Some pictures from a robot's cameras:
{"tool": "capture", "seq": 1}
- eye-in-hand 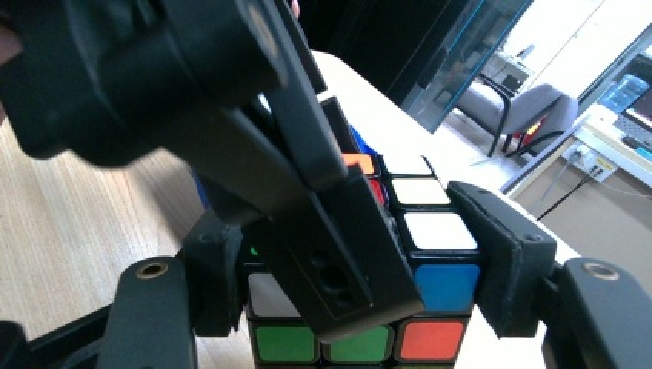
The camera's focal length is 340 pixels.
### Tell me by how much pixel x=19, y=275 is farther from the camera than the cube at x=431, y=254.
Around 4.9 cm, I think.

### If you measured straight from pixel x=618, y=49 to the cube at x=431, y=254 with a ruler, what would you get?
Around 466.1 cm, point to point.

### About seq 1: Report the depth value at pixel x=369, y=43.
Somewhere near 141.1 cm.

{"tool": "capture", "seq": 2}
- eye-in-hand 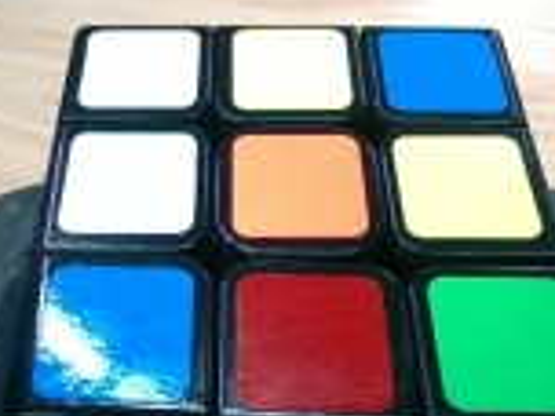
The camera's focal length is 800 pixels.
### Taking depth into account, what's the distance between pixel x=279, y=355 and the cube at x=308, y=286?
~0.8 cm

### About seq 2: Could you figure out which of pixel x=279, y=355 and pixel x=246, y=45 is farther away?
My answer is pixel x=246, y=45.

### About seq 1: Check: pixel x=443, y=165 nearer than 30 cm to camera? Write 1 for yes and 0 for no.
0

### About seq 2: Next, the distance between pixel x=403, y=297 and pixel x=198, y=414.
It comes to 2.5 cm.

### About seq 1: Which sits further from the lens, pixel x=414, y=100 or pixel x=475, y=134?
Pixel x=475, y=134 lies farther out.

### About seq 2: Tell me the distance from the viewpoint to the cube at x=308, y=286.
Somewhere near 8.4 cm.

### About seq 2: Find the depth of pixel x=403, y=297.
8.5 cm from the camera.

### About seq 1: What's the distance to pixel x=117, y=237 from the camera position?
That's 17.5 cm.

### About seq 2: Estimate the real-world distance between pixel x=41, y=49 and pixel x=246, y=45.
roughly 38.8 cm

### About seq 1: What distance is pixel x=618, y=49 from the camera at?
Approximately 339.8 cm.

